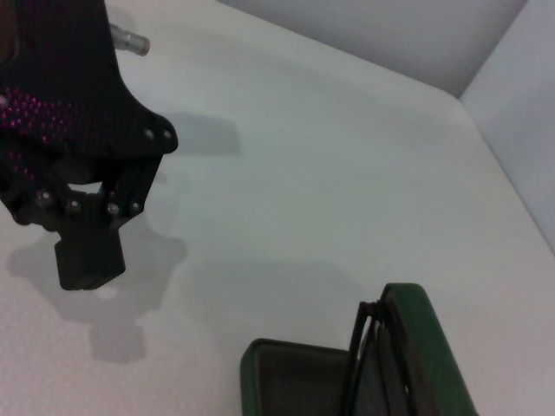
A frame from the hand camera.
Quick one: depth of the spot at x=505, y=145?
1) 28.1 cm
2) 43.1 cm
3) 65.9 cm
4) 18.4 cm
3) 65.9 cm
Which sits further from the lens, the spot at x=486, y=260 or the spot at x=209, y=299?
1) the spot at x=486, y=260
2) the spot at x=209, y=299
1) the spot at x=486, y=260
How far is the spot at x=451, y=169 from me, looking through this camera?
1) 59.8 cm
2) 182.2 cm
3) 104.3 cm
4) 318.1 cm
1) 59.8 cm
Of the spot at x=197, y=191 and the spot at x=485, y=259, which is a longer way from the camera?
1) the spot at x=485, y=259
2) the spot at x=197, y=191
1) the spot at x=485, y=259
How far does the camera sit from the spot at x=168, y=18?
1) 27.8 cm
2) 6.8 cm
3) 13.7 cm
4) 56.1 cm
4) 56.1 cm
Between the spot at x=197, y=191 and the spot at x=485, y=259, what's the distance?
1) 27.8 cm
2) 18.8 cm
1) 27.8 cm
